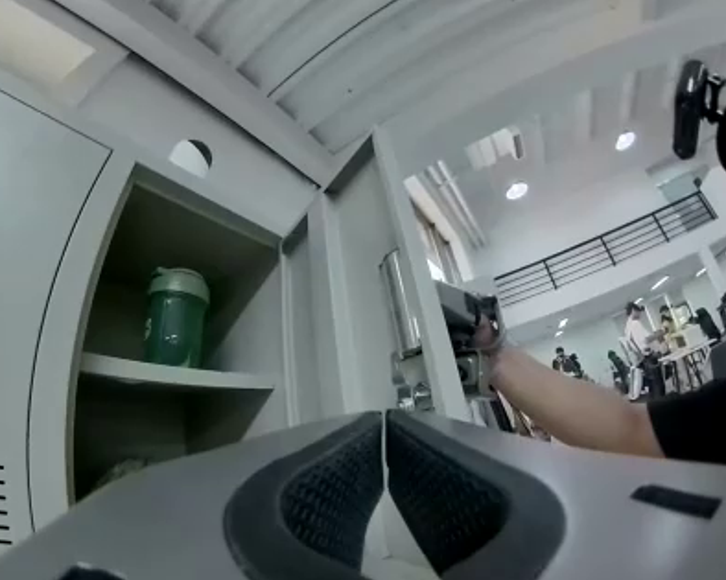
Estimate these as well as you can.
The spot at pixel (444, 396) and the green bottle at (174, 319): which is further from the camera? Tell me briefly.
It's the green bottle at (174, 319).
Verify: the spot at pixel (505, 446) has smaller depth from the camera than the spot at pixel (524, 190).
Yes.
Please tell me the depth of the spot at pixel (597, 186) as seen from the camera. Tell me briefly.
Roughly 4.73 meters.
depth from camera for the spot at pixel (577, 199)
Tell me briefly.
The camera is 5.02 meters from the spot at pixel (577, 199).
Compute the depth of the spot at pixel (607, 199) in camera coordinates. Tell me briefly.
4.62 meters.
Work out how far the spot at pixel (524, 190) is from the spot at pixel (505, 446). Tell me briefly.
The distance is about 6.20 meters.
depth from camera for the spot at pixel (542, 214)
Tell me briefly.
The camera is 5.43 meters from the spot at pixel (542, 214).
